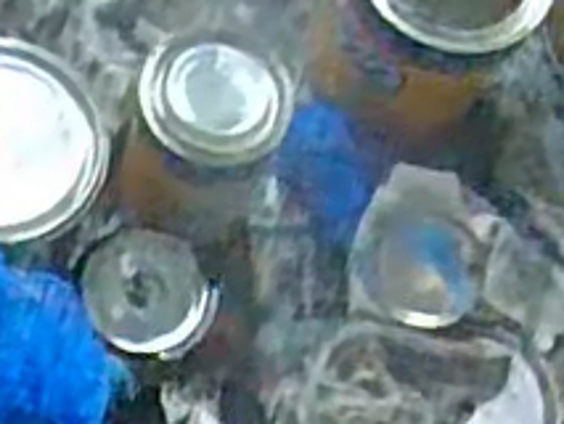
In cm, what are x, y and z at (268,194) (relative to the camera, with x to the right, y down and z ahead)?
(-0.8, -1.0, 87.5)

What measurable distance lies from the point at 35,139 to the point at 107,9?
0.080 meters

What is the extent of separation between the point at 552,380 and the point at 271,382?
0.147 meters

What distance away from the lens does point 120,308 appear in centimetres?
76.1

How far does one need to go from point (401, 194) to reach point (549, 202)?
0.344ft

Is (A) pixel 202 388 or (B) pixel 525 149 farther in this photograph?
(B) pixel 525 149

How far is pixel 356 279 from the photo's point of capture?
829 millimetres

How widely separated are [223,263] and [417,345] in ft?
0.385

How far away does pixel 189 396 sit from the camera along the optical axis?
780 mm

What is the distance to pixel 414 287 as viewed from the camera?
81.6 centimetres

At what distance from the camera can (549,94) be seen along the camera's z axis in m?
0.907

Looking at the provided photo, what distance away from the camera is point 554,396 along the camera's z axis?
81.3 centimetres

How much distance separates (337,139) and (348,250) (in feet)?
0.197

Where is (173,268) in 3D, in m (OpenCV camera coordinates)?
(-0.055, 0.029, 0.785)

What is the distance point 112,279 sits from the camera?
76.9 cm

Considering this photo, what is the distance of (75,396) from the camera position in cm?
65.1

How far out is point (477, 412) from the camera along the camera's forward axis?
2.702 ft

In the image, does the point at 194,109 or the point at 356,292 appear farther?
the point at 356,292

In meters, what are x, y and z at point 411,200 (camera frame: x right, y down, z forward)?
(0.068, -0.006, 0.825)

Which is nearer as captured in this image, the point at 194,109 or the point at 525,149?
the point at 194,109

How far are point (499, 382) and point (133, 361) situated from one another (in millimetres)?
202
